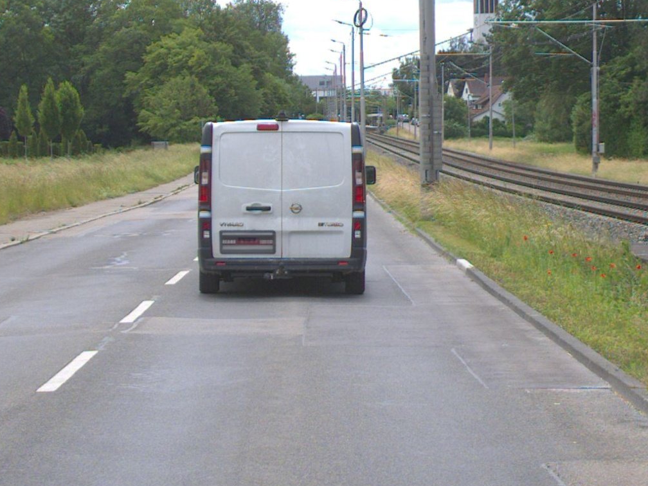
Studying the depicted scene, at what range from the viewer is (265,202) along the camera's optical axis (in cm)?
2306

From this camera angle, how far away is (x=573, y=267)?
2622 centimetres

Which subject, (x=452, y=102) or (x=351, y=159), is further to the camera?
(x=452, y=102)

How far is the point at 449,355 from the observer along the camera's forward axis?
1729 cm

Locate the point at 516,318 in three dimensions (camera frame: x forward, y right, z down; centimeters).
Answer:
(2091, 183, 71)

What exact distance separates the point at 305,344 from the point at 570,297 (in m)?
5.28

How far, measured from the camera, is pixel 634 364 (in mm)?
15525

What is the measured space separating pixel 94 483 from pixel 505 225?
23357 mm

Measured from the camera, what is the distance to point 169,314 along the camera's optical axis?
21.4 m

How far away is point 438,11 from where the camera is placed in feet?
153

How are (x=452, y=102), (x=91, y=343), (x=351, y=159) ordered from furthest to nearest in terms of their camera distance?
(x=452, y=102)
(x=351, y=159)
(x=91, y=343)

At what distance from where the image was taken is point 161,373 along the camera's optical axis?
15.9m

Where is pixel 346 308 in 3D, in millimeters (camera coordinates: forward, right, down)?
(22403, 232, 663)

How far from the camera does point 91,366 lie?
16296mm

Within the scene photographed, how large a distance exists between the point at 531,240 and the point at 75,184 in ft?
117

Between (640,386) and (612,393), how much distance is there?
0.35 meters

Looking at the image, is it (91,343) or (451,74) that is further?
(451,74)

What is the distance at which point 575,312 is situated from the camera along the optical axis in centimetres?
2088

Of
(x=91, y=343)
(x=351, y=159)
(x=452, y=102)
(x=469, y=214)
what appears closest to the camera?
(x=91, y=343)

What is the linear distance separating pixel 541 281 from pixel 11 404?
12.5 meters

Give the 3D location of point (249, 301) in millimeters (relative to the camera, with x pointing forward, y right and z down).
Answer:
(23607, -797, 623)

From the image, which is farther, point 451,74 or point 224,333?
point 451,74

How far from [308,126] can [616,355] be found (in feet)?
23.7
